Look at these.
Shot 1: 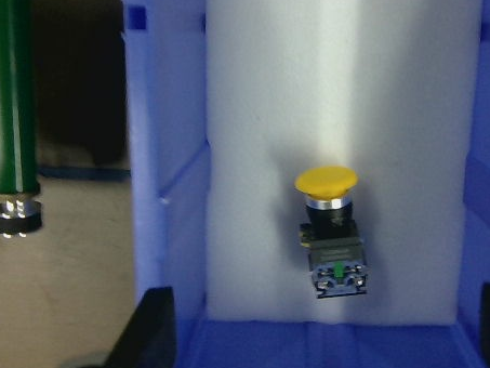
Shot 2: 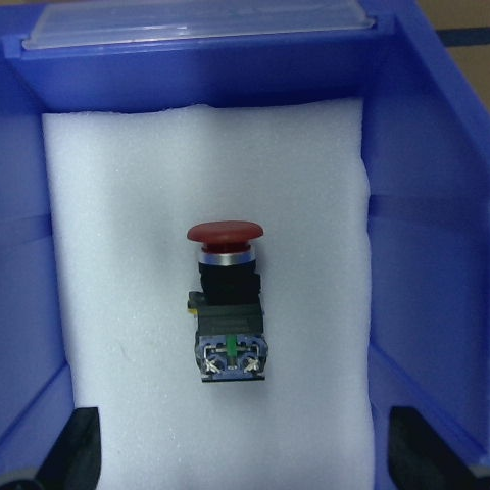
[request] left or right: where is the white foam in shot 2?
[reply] Left
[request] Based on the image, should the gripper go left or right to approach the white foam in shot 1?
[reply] Right
